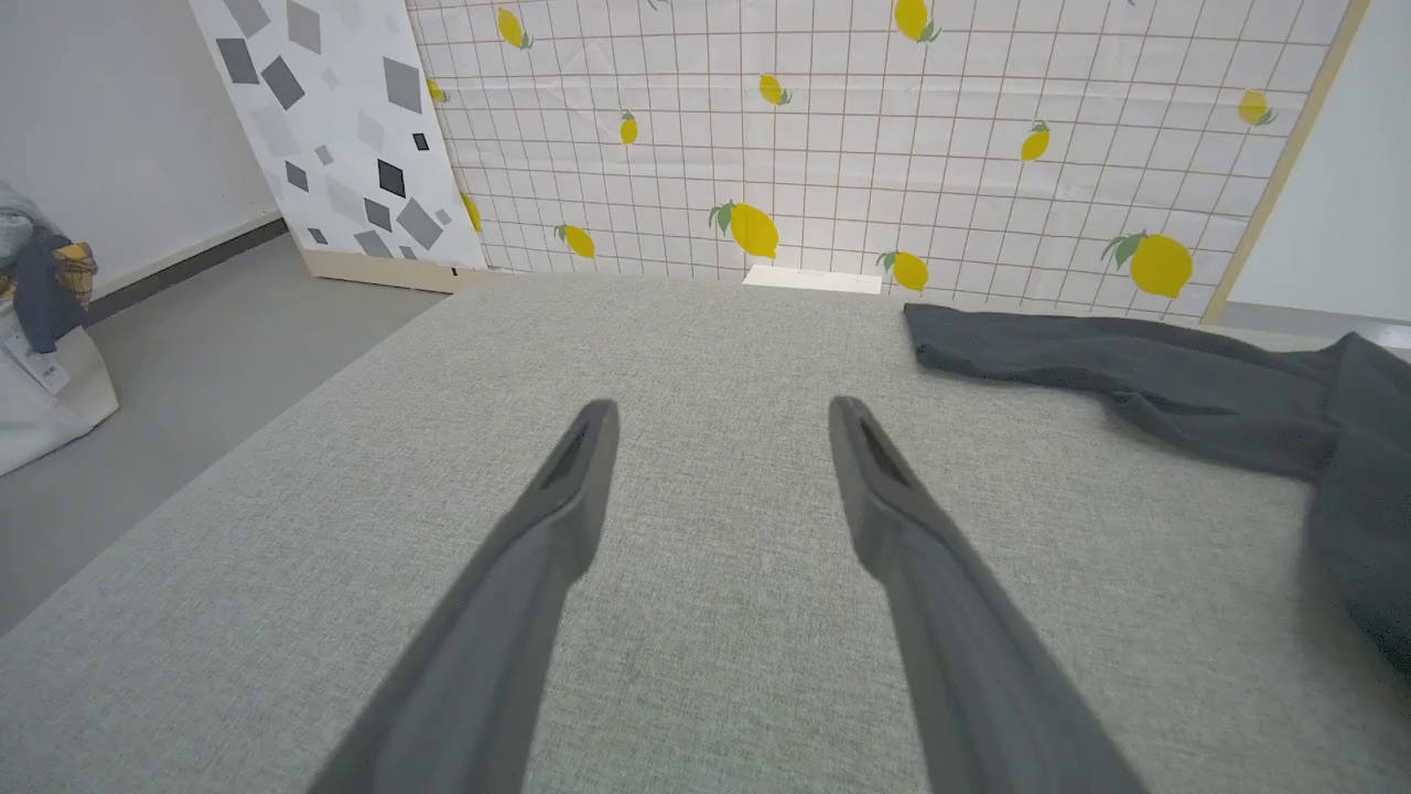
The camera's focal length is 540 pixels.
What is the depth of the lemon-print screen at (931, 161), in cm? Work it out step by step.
Physical size ≈ 126.8 cm
Edge pixels: (450, 161), (1278, 161)
Size in pixels = 1278 - 450 = 828 px
Depth = focal length * physical size / size in pixels = 540 * 126.8 / 828 = 82.7 cm
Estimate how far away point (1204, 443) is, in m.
0.233
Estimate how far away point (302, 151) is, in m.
1.120
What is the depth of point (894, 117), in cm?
75.5
